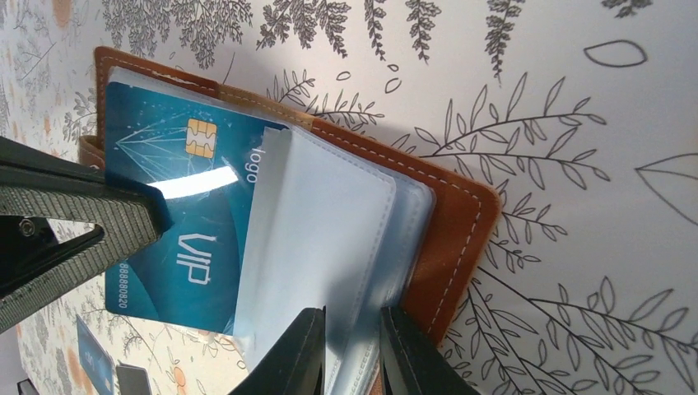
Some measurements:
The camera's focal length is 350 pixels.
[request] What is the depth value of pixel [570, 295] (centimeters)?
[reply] roughly 7.1 centimeters
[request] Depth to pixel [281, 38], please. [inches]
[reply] roughly 4.5 inches
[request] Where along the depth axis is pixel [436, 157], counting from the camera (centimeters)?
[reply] roughly 8.5 centimeters
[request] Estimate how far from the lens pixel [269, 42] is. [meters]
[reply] roughly 0.117 meters
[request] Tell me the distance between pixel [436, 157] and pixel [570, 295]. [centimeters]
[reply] roughly 4.1 centimeters
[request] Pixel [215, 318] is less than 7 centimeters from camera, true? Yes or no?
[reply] no
